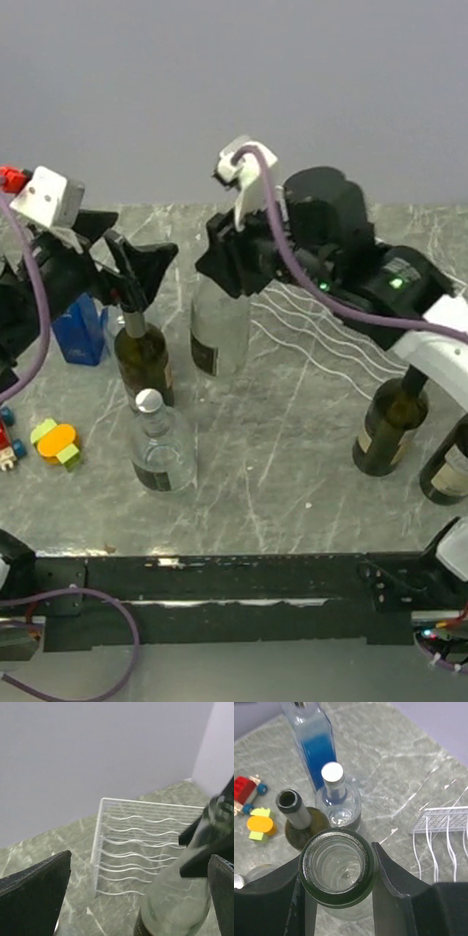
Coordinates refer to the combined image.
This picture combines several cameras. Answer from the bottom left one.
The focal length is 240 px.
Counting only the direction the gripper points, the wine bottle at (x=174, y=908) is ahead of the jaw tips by 1.6 cm.
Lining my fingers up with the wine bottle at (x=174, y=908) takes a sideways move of 3.4 cm right.
